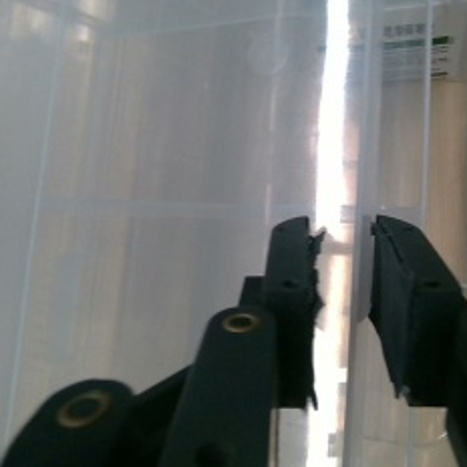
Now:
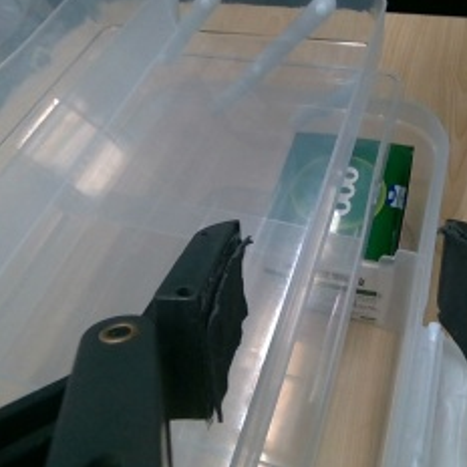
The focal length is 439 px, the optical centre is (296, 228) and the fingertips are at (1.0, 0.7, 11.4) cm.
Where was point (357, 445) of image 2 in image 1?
[450, 200]
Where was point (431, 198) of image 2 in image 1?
out of view
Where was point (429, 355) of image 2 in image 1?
out of view
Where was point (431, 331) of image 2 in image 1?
out of view
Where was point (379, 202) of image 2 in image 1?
out of view
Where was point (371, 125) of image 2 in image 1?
out of view
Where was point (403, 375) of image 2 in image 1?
out of view
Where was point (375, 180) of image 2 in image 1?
out of view
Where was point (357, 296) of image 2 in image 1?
[425, 50]
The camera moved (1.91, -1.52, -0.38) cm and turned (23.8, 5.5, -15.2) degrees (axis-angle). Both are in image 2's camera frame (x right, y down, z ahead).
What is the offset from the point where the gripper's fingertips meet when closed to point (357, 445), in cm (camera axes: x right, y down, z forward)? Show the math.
In image 1: (450, 200)
Lens distortion: small
With the camera's turn undone = (450, 200) rotated by (-23.8, -5.5, 15.2) degrees = (391, 425)
Disparity in x = 391 - 357 = 34 px
Pixels from centre = 391 - 296 = 95 px
Depth = (focal length * move right - pixels from centre * move ahead) / disparity = (439 * 1.91 - 95 * (-0.38)) / 34 = (838.49 - (-36.1)) / 34 = 874.59 / 34 = 25.7 cm
Right of the camera = (x - centre x) * depth / focal length = (357 - 296) * 25.7 / 439 = 3.6 cm
Down from the camera = (y - centre y) * depth / focal length = (445 - 228) * 25.7 / 439 = 12.7 cm
Offset = (right, down, depth) - fingertips = (3.6, 12.7, 25.7) - (1.0, 0.7, 11.4) = (2.6, 12.0, 14.3) cm
Would closing now pinch that exact spot? no
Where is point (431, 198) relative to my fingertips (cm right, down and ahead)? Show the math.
In image 1: out of view, so can't triangulate
Depth by eye: about 22.7 cm
Right of the camera = (x - centre x) * depth / focal length = (431 - 296) * 22.7 / 439 = 7.0 cm
Down from the camera = (y - centre y) * depth / focal length = (198 - 228) * 22.7 / 439 = -1.6 cm
Offset = (right, down, depth) - fingertips = (7.0, -1.6, 22.7) - (1.0, 0.7, 11.4) = (6.0, -2.3, 11.3) cm
Would closing now pinch that exact spot? no
